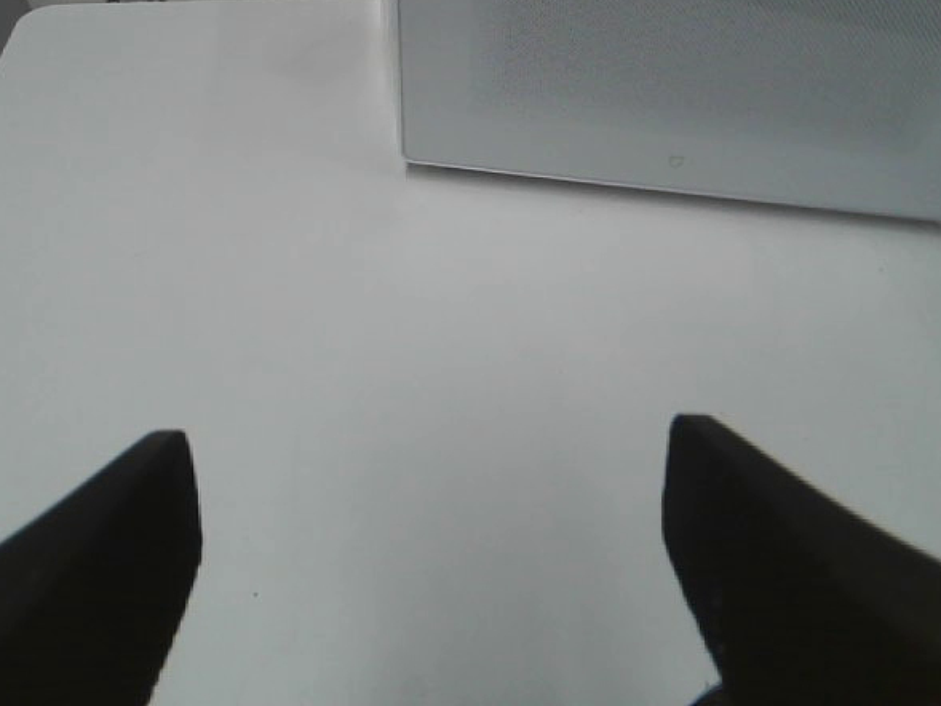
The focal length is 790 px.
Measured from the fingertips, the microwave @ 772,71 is 0.381 m away.
